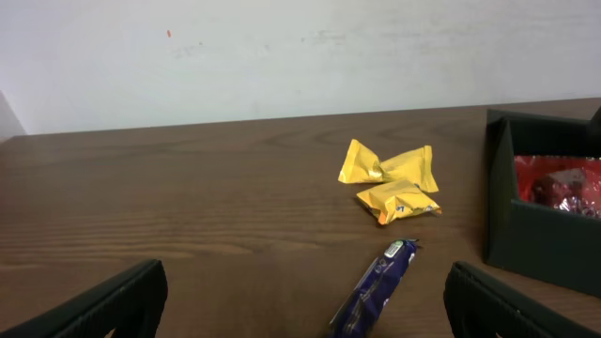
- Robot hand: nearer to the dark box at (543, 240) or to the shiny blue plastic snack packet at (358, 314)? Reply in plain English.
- Between the shiny blue plastic snack packet and the dark box, the end-of-arm tool is nearest to the shiny blue plastic snack packet.
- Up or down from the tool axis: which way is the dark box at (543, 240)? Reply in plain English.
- In the tool frame, pointing straight at the dark box at (543, 240) requires the gripper to move down.
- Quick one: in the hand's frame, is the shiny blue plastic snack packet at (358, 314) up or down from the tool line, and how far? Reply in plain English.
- The up/down move of the end effector in its own frame that lines it up with the shiny blue plastic snack packet at (358, 314) is 11.6 cm down.
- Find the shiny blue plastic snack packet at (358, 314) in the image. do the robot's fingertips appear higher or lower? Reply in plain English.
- The robot's fingertips are higher in the image.
